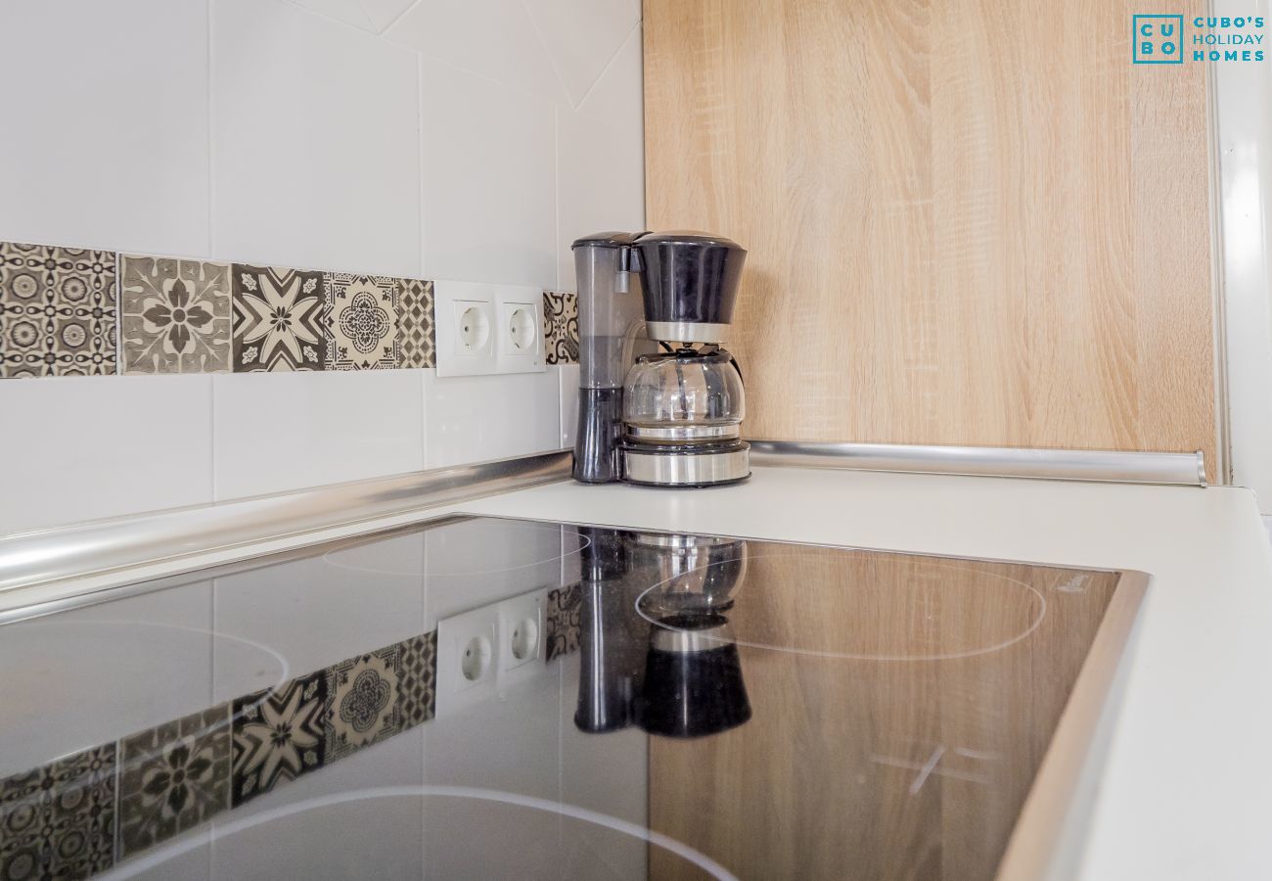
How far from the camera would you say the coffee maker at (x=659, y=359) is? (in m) ~1.4 m
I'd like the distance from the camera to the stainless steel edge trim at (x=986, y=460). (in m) ~1.5 m
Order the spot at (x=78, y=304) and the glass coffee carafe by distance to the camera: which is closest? the spot at (x=78, y=304)
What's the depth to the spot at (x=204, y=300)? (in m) ~1.1 m
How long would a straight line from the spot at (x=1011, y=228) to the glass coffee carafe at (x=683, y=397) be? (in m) ~0.5 m
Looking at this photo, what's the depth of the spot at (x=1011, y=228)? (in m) ~1.5 m
